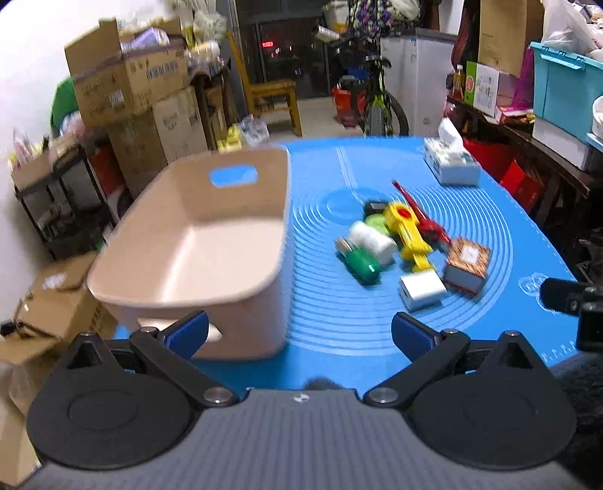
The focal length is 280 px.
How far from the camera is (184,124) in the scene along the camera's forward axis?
101.7cm

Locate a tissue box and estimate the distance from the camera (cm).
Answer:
(450, 162), 47.2 cm

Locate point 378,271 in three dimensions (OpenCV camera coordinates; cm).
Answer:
(9.4, 3.0, 33.3)

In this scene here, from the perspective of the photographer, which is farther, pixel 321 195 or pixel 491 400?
pixel 321 195

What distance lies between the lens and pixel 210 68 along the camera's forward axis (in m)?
1.142

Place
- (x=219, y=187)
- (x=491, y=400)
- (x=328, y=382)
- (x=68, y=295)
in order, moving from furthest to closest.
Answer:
(x=68, y=295), (x=219, y=187), (x=328, y=382), (x=491, y=400)

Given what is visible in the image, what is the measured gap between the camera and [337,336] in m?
0.289

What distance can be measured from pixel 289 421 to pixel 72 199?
4.296ft

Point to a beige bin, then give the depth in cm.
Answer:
(196, 241), 43.6 cm

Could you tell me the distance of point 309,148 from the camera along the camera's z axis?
0.682 meters

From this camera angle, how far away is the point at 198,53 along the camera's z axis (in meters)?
1.097

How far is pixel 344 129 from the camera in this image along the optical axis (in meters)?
2.102

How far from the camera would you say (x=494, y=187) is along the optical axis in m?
0.484

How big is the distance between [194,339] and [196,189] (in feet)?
1.218

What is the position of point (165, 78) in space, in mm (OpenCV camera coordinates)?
(-517, -640, 839)

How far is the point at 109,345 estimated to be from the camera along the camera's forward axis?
0.266ft

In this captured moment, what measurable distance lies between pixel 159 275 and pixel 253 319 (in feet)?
0.708

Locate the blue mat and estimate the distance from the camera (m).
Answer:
(377,328), 0.289 m

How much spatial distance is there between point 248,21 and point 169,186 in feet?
9.637

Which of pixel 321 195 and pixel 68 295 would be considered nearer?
pixel 321 195
